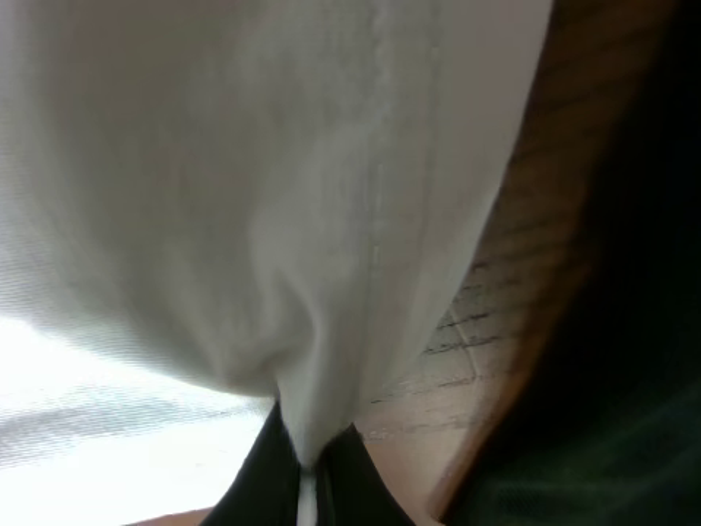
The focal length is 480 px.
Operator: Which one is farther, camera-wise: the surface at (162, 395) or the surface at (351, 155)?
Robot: The surface at (162, 395)
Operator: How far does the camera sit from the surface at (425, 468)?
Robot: Roughly 108 mm
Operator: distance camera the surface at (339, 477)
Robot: Roughly 64 mm
